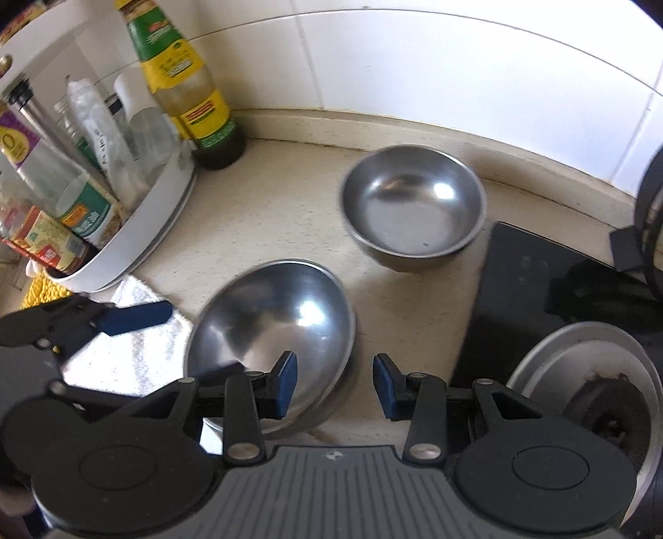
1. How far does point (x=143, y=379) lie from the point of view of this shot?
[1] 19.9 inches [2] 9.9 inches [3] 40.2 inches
2
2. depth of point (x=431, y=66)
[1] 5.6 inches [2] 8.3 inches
2
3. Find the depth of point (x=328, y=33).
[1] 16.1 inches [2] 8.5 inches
2
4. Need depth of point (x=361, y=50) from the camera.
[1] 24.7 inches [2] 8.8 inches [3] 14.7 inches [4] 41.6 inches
2
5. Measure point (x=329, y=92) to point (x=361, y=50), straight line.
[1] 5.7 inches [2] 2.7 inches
2
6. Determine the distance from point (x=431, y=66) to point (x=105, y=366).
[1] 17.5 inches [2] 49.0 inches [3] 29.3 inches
1
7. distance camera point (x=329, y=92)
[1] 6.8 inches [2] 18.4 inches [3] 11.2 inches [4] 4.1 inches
3
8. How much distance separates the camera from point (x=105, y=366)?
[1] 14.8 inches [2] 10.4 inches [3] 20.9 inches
2
